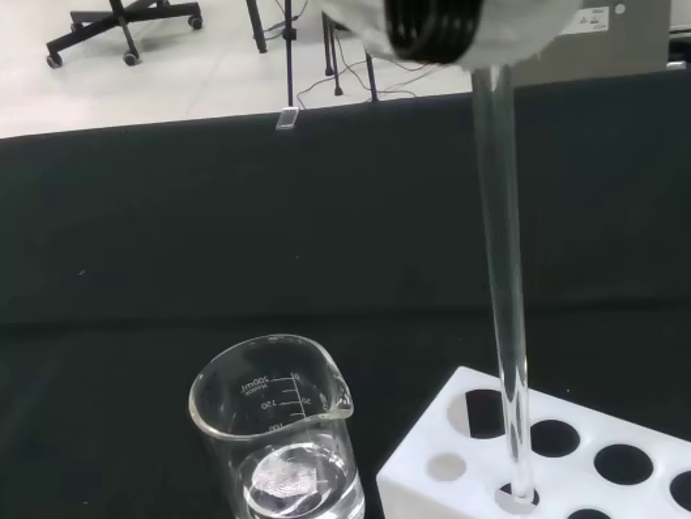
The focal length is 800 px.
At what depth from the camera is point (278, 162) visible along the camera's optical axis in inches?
29.50

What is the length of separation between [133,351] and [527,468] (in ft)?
1.126

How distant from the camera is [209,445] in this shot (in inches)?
13.80

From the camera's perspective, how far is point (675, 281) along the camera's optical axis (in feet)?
1.708

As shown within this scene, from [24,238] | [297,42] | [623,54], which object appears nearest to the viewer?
[24,238]

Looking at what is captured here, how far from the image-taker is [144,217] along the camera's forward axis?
70.5 centimetres

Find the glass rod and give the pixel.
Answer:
[504, 285]

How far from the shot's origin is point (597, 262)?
0.551 meters

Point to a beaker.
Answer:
[282,467]

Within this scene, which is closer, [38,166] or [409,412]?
[409,412]

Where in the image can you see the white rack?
[589, 494]

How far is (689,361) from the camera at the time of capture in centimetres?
46.3

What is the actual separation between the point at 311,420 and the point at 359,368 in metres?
0.170

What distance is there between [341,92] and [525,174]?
208.0 cm

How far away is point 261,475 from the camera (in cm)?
35.8

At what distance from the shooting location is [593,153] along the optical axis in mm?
670

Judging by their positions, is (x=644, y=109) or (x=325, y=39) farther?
(x=325, y=39)

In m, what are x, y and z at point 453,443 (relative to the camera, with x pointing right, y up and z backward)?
(0.045, -0.076, -0.327)

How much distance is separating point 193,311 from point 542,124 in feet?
1.182

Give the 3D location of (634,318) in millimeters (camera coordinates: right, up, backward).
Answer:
(180, -37, -499)
